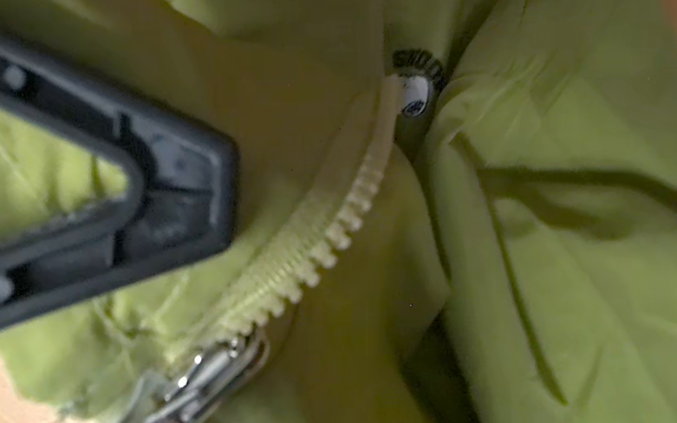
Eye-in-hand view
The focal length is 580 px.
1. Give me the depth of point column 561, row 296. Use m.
0.349 metres
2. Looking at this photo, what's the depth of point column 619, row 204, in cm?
36.2 centimetres
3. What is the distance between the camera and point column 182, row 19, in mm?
89 millimetres
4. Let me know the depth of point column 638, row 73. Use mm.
391 millimetres
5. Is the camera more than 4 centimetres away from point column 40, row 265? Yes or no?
yes
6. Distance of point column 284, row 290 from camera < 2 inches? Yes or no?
no
